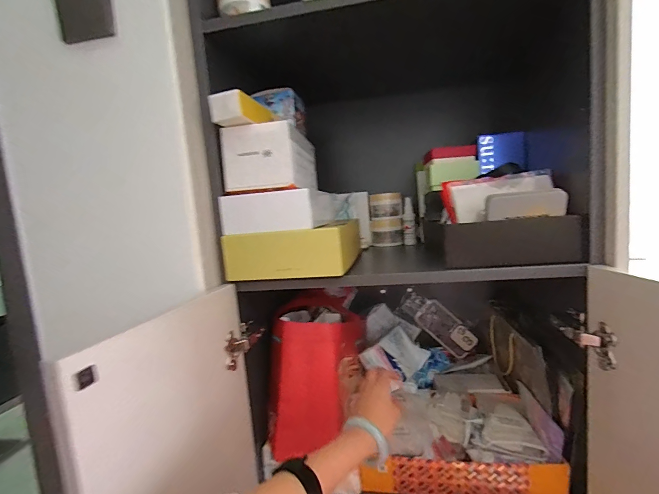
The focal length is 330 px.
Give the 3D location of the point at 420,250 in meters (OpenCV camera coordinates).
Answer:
(0.234, 0.010, 0.850)

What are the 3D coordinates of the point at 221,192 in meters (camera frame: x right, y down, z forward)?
(-0.179, -0.089, 0.548)

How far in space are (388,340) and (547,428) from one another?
31.8cm

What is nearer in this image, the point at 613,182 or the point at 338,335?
the point at 613,182

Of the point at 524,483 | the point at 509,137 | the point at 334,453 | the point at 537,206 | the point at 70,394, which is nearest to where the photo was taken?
the point at 70,394

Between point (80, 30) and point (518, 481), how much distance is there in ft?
3.488

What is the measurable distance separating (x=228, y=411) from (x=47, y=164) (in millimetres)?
529

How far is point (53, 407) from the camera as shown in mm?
294

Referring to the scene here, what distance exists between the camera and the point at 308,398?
0.603m

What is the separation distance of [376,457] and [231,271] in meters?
0.350

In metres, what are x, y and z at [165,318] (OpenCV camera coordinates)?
(-0.199, 0.087, 0.402)

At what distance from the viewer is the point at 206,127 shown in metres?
0.527

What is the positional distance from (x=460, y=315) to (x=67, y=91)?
3.234 feet

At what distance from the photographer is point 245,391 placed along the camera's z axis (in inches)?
22.29

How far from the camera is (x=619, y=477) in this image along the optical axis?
0.446m

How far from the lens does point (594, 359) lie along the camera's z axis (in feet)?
1.528

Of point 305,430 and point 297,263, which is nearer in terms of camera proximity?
point 297,263

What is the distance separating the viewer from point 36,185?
1.918 ft

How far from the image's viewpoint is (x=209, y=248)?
565 millimetres

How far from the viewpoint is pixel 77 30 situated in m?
0.562

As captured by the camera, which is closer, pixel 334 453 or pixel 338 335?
pixel 334 453

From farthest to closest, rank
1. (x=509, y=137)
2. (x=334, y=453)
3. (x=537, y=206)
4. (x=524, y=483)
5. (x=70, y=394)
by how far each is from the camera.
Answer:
(x=509, y=137), (x=524, y=483), (x=537, y=206), (x=334, y=453), (x=70, y=394)

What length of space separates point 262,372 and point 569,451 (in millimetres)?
556
